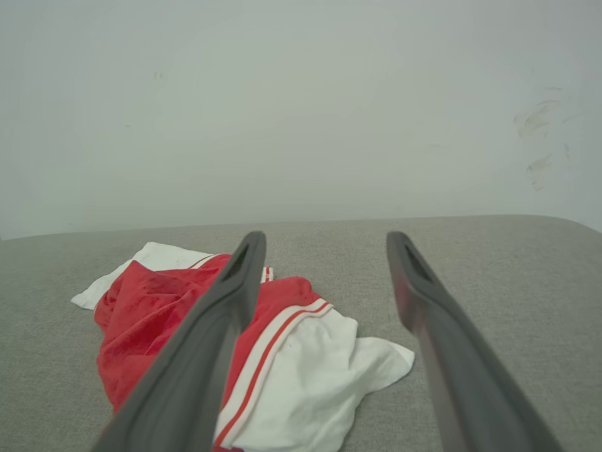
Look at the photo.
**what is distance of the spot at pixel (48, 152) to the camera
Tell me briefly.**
About 754 mm.

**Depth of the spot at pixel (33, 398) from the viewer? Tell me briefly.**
Maybe 253 mm.

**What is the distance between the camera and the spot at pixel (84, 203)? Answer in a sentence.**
The depth is 801 mm.

